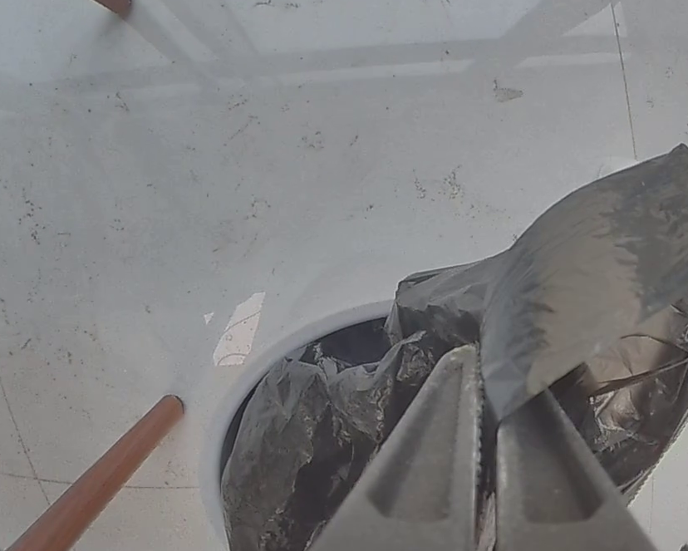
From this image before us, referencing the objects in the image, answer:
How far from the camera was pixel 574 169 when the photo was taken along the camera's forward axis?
1.325ft

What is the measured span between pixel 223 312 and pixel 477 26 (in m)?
0.384

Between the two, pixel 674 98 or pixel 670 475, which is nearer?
pixel 674 98

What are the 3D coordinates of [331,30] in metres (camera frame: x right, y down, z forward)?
(-0.023, -0.230, 0.377)

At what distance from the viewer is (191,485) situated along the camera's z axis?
499mm

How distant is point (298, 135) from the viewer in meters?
0.404

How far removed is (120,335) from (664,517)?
29.51 inches

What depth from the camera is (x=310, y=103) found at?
0.396 metres

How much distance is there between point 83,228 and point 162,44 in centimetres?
19.8

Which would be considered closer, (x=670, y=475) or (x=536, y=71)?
(x=536, y=71)

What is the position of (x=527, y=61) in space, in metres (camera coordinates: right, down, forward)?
(0.183, -0.215, 0.376)

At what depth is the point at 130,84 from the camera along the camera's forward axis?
1.301 ft

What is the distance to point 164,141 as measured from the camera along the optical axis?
0.409 m

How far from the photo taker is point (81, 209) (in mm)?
427

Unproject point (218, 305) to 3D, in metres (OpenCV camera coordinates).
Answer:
(-0.123, 0.032, 0.444)

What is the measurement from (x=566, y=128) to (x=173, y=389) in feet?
1.623

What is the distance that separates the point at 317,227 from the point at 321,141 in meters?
0.081

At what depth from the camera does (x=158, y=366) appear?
0.463 metres

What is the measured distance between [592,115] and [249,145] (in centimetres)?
36.0

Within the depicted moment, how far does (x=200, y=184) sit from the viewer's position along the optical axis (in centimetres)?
41.8
